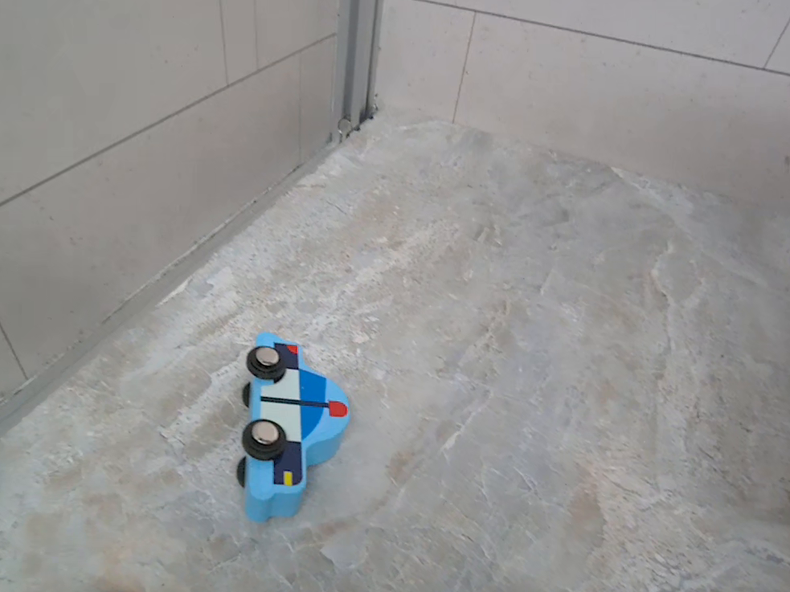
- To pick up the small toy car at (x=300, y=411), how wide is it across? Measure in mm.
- 38 mm
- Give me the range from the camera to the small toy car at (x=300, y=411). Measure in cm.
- 21.4 cm
